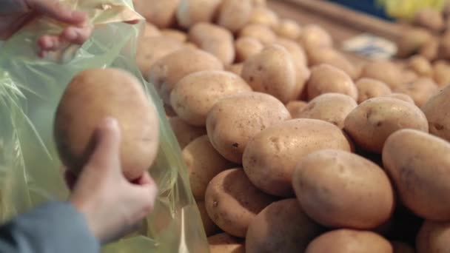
How wide is the potato located at 103,105 where the fingers would close on it? No need to be exact. About 90mm, judging by the image.
